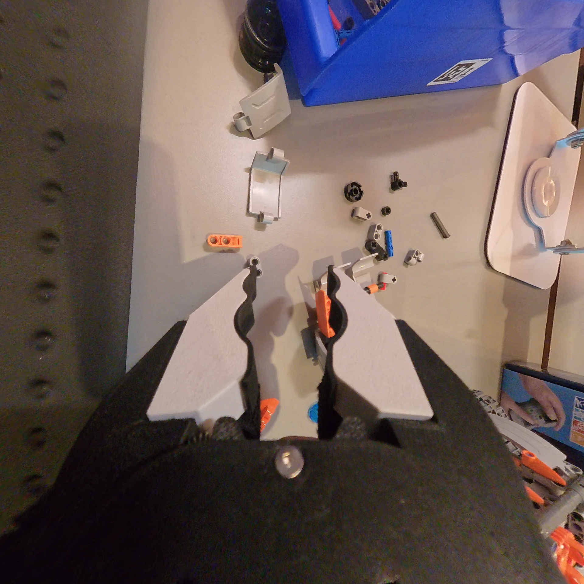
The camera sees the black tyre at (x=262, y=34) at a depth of 153 mm.
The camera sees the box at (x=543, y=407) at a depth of 277 mm.
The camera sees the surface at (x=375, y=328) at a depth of 88 mm.
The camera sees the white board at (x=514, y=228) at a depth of 300 mm.
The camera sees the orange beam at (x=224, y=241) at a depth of 168 mm.
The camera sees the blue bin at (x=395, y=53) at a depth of 142 mm.
